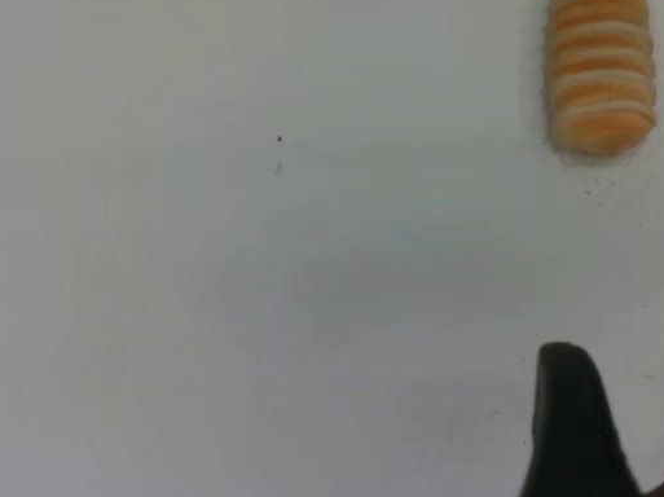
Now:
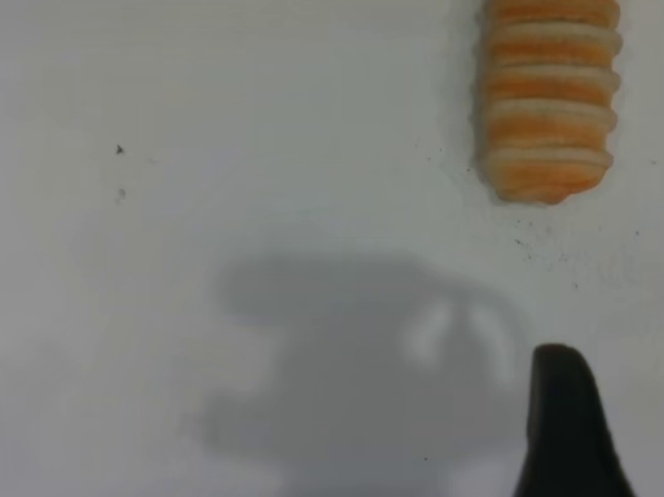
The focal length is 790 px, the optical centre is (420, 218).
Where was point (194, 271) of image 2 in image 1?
[337, 214]
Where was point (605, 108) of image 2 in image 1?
[645, 77]
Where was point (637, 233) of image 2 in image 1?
out of view
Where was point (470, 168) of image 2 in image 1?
[545, 144]
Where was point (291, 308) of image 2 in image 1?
[411, 239]
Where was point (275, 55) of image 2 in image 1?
[396, 76]
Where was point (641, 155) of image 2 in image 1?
out of view
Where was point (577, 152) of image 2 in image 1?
[625, 103]
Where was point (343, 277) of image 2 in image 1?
[450, 218]
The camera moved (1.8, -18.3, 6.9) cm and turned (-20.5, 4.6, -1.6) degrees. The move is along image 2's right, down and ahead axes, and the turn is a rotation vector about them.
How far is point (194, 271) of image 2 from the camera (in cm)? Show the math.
Same point in image 1: (337, 214)
Lens distortion: small
Without the rotation = (337, 214) rotated by (20.5, -4.6, 1.6) degrees = (268, -88)
Parallax in y = -88 - 271 = -359 px
Pixels from centre = -88 - 218 = -306 px
Depth = (focal length · move down - pixels from centre · move ahead) / parallax = (790 · (-18.3) - (-306) · 6.9) / (-359) = (-14457 - (-2111.4)) / (-359) = -12345.6 / (-359) = 34.4 cm
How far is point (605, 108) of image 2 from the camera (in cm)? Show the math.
Same point in image 1: (645, 77)
Lens distortion: small
Without the rotation = (645, 77) rotated by (20.5, -4.6, 1.6) degrees = (612, -236)
Parallax in y = -236 - 108 = -344 px
Pixels from centre = -236 - 218 = -454 px
Depth = (focal length · move down - pixels from centre · move ahead) / parallax = (790 · (-18.3) - (-454) · 6.9) / (-344) = (-14457 - (-3132.6)) / (-344) = -11324.4 / (-344) = 32.9 cm
